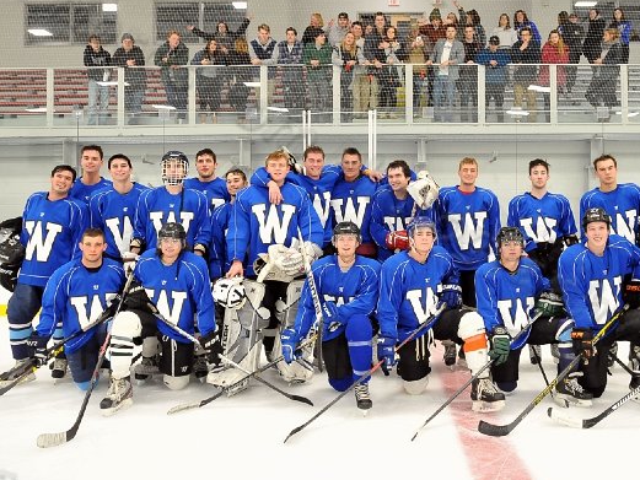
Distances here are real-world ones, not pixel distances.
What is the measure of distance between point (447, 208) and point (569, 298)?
3.77 ft

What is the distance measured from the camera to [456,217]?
449 cm

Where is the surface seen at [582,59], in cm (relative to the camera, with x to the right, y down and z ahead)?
(294, -203, 821)

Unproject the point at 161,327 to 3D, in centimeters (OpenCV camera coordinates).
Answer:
(-79, 43, 391)

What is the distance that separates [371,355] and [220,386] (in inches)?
30.1

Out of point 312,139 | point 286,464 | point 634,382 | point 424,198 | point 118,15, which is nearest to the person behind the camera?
point 286,464

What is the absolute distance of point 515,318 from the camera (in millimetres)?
3690

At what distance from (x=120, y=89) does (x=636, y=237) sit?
201 inches

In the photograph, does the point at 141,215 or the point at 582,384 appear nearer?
the point at 582,384

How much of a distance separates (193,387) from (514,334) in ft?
5.56

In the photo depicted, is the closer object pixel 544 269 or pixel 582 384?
pixel 582 384

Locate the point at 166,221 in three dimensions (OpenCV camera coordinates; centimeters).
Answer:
(-87, -11, 446)

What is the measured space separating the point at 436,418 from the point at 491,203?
1589mm

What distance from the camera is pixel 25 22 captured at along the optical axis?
12.0 m

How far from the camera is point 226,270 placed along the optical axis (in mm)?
4430

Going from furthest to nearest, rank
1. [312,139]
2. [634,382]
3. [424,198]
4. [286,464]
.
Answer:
[312,139]
[424,198]
[634,382]
[286,464]

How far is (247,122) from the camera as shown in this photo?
715 centimetres

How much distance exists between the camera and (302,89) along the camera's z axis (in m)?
7.21

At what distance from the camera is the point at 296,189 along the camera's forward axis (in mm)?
4273

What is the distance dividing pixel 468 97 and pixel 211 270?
3.88 meters

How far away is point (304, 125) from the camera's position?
702 cm

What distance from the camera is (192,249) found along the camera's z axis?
14.3 feet
